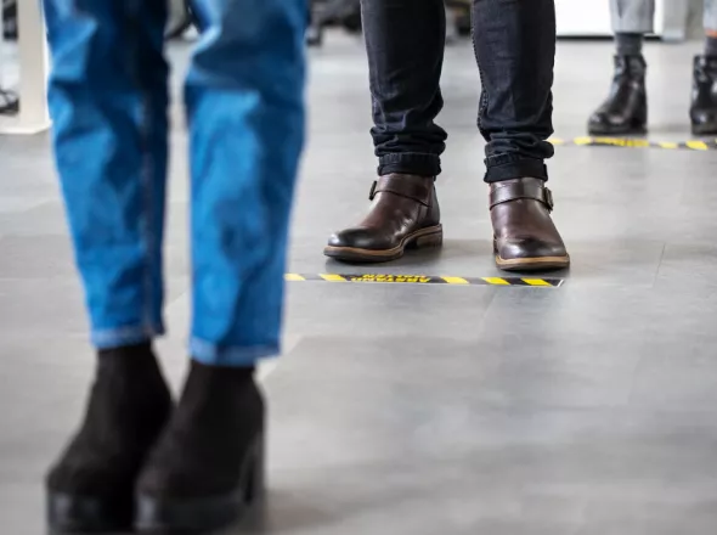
Query: How far is the yellow and black floor marker at x=423, y=279 from me, looking through this camera?
Result: The yellow and black floor marker at x=423, y=279 sits about 3.21 m away.
Query: For this image, determine the depth of the boot toe cap at x=530, y=249.
Result: Somewhere near 3.20 m.
Query: From the camera's point of view, which is nearer: the brown leather boot at x=393, y=221 or the black ankle boot at x=624, y=101?
Result: The brown leather boot is closer.
Query: In this picture, how far from the camera is the boot sole at x=393, y=253?
Result: Its depth is about 3.30 m.
Query: What distance separates point x=213, y=381 from the camera?
Result: 2.29 m from the camera.
Query: Find the depth of point x=661, y=320.
Result: About 2.98 m from the camera.
